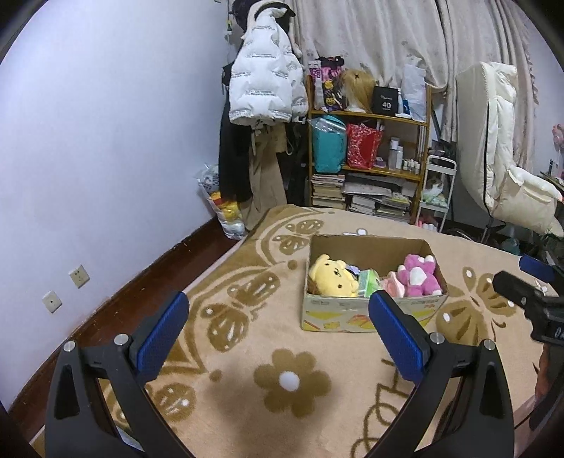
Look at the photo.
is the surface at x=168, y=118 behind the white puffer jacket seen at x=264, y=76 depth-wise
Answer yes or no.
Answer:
yes
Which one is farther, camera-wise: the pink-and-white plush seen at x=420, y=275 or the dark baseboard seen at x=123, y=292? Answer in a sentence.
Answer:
The dark baseboard is deeper.
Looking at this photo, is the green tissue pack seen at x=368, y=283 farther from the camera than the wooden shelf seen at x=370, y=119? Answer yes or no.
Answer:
no
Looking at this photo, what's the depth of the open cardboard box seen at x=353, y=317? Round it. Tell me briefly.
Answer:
31 centimeters, roughly.
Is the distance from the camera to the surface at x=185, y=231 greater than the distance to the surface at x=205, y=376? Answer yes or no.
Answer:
yes
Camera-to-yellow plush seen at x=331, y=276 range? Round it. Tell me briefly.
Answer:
33 centimeters, roughly.
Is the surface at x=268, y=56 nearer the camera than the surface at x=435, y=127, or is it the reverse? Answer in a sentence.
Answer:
The surface at x=268, y=56 is nearer the lens.
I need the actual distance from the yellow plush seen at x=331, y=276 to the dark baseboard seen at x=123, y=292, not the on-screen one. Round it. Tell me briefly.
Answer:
109 centimeters or so.
